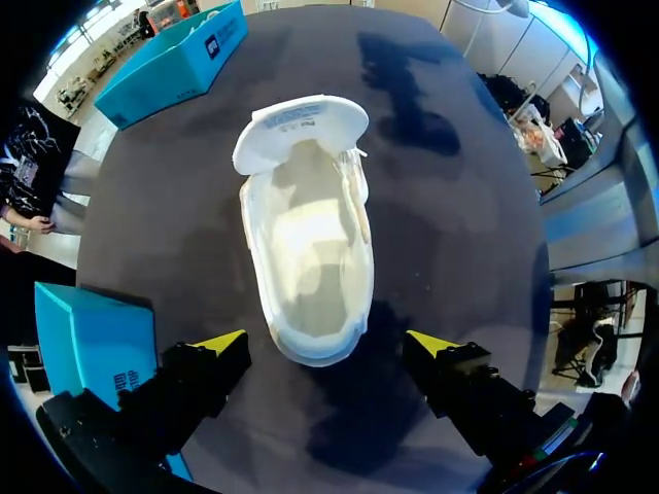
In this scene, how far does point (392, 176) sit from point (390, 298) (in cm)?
15.2

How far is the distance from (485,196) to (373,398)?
31.7 centimetres

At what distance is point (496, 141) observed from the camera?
10.89 inches

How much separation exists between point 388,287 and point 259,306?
14.5cm

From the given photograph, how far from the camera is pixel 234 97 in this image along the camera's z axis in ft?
0.962

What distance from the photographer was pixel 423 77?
0.304m

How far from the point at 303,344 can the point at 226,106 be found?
0.390m

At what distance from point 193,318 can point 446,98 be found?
0.552 meters

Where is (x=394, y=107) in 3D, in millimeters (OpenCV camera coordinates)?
(108, -233, 283)

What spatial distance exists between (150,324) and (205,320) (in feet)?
0.327

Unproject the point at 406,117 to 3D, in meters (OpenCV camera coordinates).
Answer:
(0.123, -0.211, 0.278)

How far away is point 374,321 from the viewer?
0.226 m

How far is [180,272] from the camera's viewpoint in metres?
0.238

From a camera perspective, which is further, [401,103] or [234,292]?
[401,103]

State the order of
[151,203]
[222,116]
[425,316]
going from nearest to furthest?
1. [425,316]
2. [151,203]
3. [222,116]

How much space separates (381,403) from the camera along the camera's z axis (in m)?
0.207

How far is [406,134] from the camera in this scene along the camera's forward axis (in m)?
0.272

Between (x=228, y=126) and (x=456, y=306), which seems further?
(x=228, y=126)

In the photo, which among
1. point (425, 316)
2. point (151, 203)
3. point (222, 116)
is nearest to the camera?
point (425, 316)

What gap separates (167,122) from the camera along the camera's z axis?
29.0cm

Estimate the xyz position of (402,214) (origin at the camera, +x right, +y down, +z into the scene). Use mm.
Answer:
(89, -45, 249)

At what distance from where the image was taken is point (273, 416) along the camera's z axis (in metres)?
0.204

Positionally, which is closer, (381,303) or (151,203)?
(381,303)
